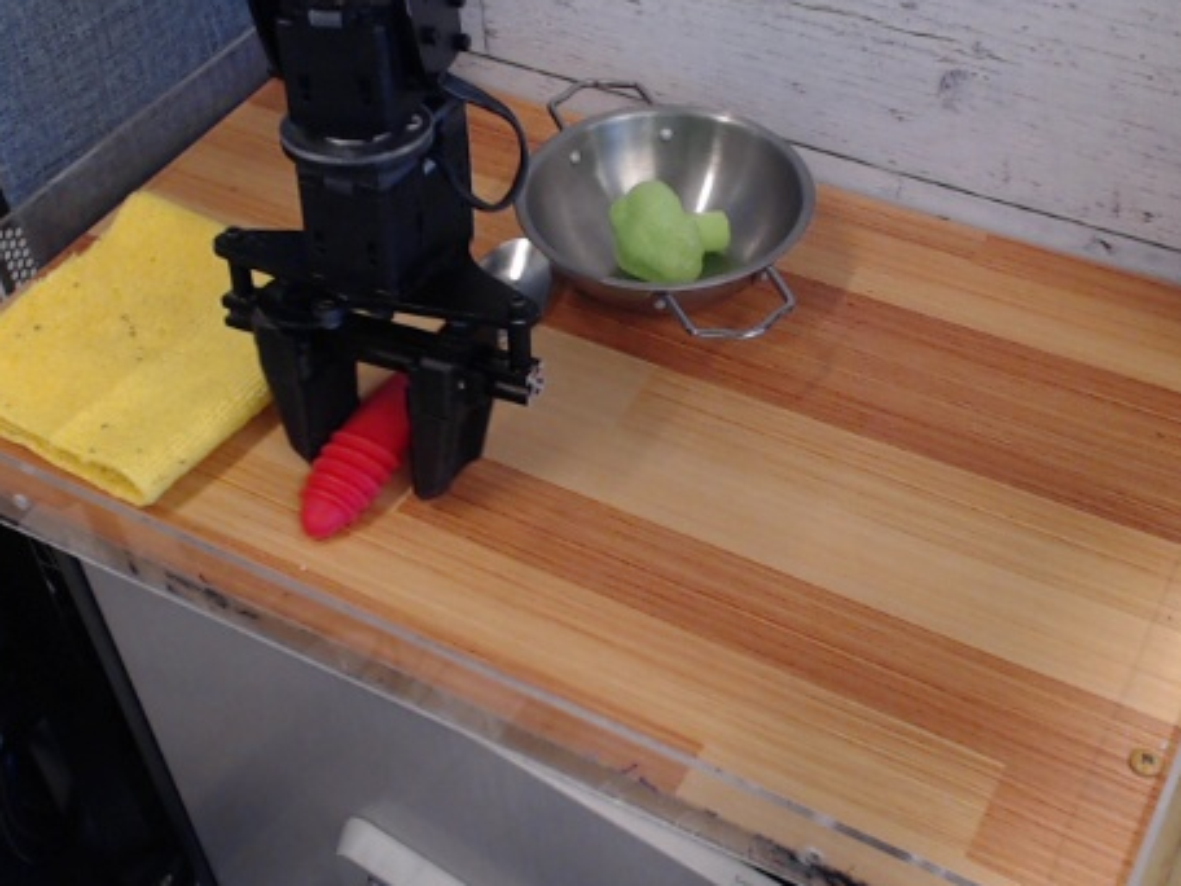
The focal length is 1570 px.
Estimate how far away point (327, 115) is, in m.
0.401
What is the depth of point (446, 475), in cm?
45.4
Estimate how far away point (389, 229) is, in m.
0.417
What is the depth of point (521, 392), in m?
0.434
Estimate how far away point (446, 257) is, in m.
0.446
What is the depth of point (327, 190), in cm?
41.5
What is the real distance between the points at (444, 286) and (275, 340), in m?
0.055
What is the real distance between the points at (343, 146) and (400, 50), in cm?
2.8
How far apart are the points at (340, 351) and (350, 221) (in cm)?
5.1
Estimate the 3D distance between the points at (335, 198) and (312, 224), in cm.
1.3
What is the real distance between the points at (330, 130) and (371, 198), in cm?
2.0
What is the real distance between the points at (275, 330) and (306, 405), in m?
0.027
